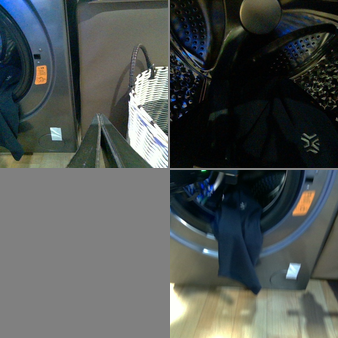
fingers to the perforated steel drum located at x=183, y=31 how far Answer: 36.2 centimeters
